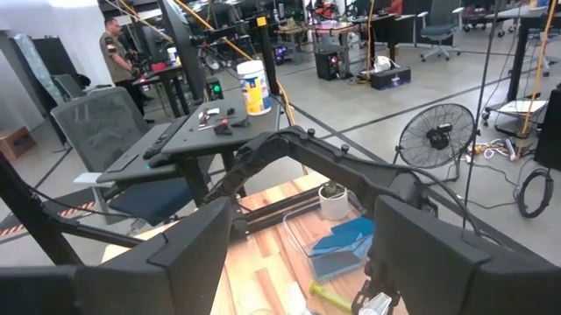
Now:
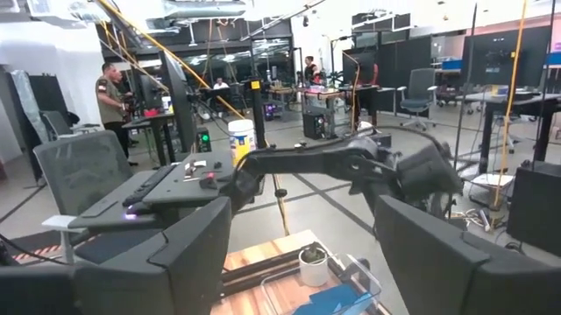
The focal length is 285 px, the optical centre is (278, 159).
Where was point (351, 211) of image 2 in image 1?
[369, 150]
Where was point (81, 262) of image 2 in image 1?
[115, 213]
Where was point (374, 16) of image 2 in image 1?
out of view
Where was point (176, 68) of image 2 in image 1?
[175, 10]
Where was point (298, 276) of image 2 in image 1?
[319, 211]
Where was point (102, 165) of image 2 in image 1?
[119, 123]
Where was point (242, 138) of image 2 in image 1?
[252, 80]
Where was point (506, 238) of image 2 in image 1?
[532, 165]
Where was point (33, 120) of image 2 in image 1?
[47, 85]
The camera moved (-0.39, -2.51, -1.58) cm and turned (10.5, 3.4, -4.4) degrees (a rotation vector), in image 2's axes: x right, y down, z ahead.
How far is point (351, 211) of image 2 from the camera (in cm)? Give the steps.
Same point in image 1: (369, 150)
Lens distortion: small
With the camera's turn undone = (369, 150) rotated by (-10.5, -3.4, 4.4) degrees = (350, 209)
Parallax in y = 209 - 211 = -2 px, too small to triangulate
Depth by eye ≈ 288.3 cm
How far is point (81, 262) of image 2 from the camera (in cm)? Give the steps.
Same point in image 1: (115, 213)
Lens distortion: small
With the camera's turn undone = (115, 213) rotated by (-10.5, -3.4, 4.4) degrees = (76, 258)
Parallax in x = 76 - 81 = -5 px, too small to triangulate
Depth by eye ≈ 151.3 cm
